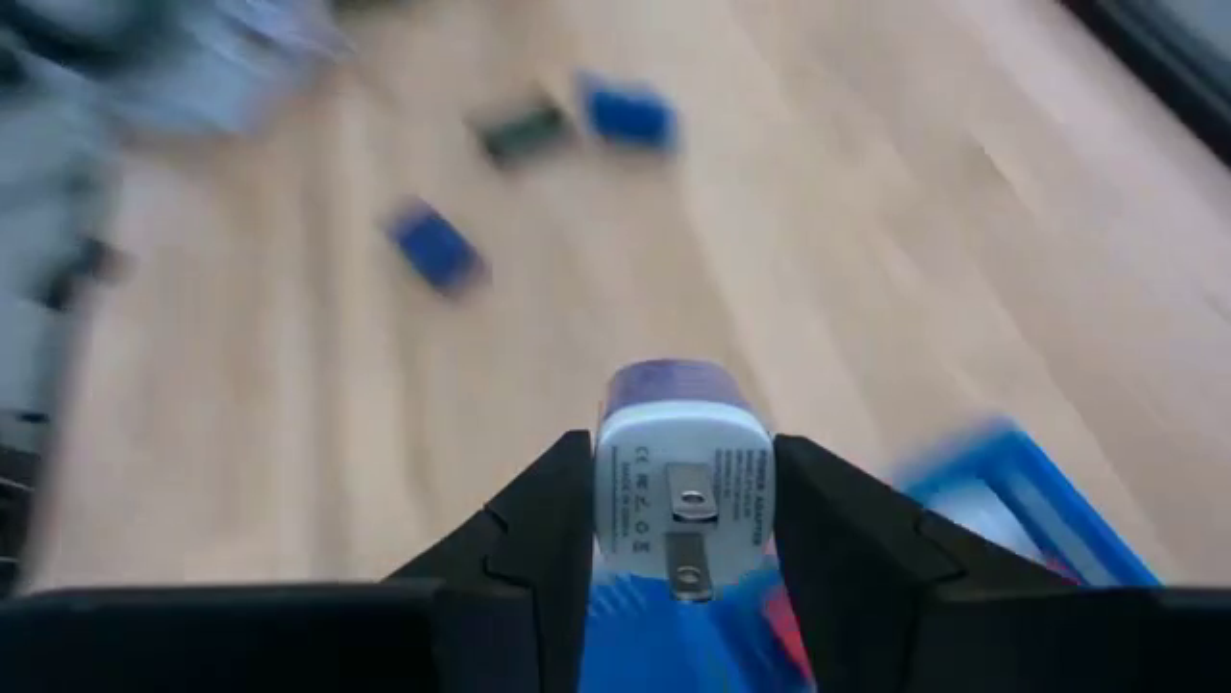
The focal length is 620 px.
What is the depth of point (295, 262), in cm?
42.3
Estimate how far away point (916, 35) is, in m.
0.44
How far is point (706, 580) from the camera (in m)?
0.09
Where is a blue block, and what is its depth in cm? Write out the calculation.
Pixel: (437, 251)
Edge pixels: (414, 267), (455, 230)
Span in the image = sqrt((455 - 414)^2 + (267 - 230)^2) = 55 px
Real span: about 3.5 cm
Depth = focal length * real span / span in the image = 620 * 3.5 / 55 = 39.5 cm
